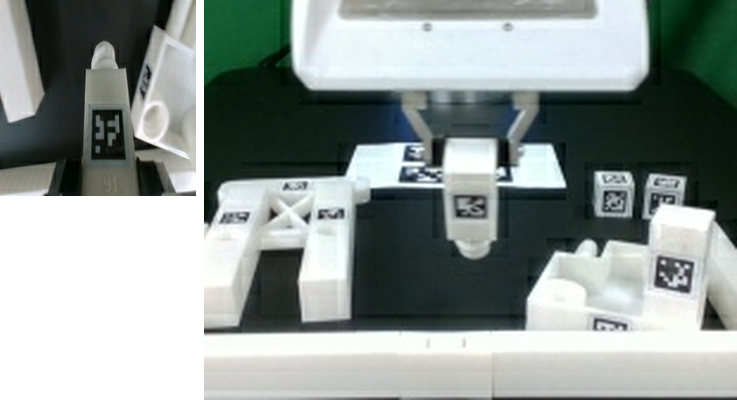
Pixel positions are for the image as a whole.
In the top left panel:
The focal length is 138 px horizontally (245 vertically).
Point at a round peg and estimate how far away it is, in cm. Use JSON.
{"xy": [103, 55], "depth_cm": 10.3}
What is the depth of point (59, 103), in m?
0.18
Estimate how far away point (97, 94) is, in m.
0.08
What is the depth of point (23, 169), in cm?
20.5
